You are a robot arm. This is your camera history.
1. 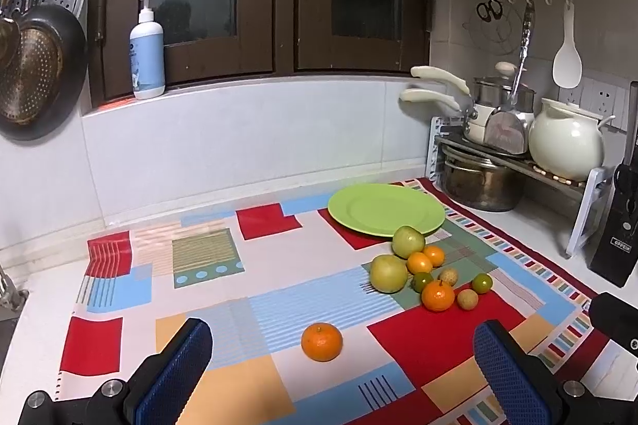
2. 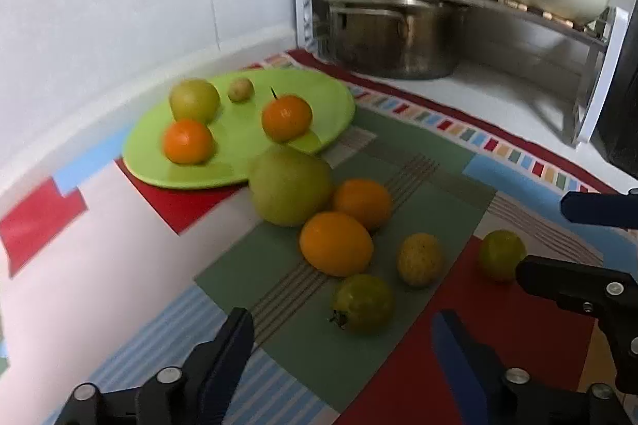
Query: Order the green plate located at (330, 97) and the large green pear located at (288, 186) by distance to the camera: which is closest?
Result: That's the large green pear.
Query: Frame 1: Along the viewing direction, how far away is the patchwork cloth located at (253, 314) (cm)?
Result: Approximately 36.8 cm.
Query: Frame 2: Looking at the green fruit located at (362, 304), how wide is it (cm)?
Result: 2.9 cm
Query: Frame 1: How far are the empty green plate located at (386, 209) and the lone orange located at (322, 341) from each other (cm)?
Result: About 36.8 cm apart.
